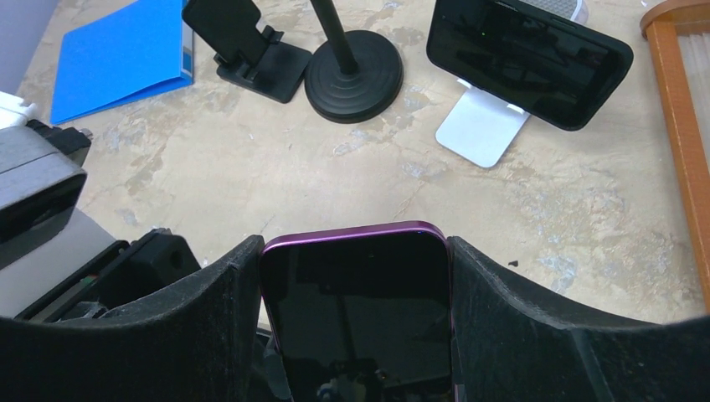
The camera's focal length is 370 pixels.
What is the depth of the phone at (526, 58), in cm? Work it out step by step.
Physical size ≈ 14.9 cm
Endpoints: (432, 21), (611, 92)
Apparent size = √((611 − 432)² + (92 − 21)²) = 193 px
Distance from the camera = focal length × physical size ÷ apparent size = 370 × 14.9 ÷ 193 = 28.6 cm
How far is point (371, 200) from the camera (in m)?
0.37
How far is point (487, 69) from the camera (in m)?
0.30
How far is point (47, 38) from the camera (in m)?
0.56
